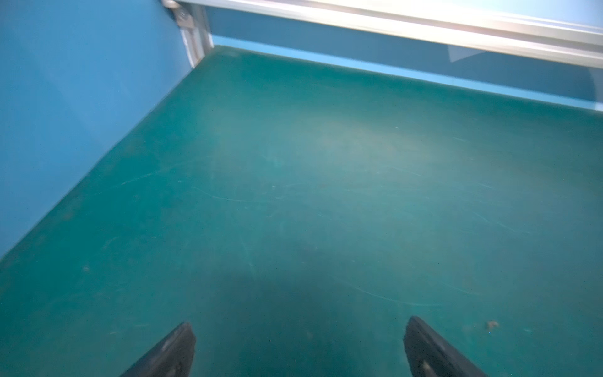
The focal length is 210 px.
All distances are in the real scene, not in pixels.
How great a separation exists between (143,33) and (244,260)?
12.06 inches

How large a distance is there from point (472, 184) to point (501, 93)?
0.219m

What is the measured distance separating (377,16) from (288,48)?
0.458ft

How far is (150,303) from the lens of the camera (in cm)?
14.8

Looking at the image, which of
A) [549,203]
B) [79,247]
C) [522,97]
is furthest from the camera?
[522,97]

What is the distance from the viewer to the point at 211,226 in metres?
0.182

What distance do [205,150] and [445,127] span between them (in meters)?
0.300

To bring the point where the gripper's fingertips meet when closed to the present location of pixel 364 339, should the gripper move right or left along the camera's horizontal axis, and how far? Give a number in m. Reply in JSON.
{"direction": "right", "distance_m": 0.046}

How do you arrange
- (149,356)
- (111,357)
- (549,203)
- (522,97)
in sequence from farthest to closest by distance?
(522,97)
(549,203)
(111,357)
(149,356)

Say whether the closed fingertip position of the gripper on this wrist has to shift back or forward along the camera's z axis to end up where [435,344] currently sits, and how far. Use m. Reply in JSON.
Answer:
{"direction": "back", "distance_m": 0.022}

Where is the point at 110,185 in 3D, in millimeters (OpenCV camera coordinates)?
(-178, -10, 199)

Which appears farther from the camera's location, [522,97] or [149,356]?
[522,97]

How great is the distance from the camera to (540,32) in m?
0.259

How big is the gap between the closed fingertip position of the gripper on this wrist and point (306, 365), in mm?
65

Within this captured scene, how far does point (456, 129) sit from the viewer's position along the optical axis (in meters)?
0.275

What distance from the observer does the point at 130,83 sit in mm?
262

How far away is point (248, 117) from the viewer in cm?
26.2

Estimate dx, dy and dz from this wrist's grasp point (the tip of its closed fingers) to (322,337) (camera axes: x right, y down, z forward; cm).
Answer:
(1.7, 3.9, 4.9)

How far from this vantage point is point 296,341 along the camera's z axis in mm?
141

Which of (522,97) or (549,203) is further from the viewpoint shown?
(522,97)

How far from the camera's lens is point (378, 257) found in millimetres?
176

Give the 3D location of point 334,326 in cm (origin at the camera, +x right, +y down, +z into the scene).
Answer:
(2.5, 8.5, 14.7)

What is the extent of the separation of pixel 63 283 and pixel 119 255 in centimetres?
3.6

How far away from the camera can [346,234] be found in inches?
7.29

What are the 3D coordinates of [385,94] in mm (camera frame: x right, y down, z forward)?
(127, -140, 309)

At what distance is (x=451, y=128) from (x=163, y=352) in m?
0.345

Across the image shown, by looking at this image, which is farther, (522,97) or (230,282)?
(522,97)
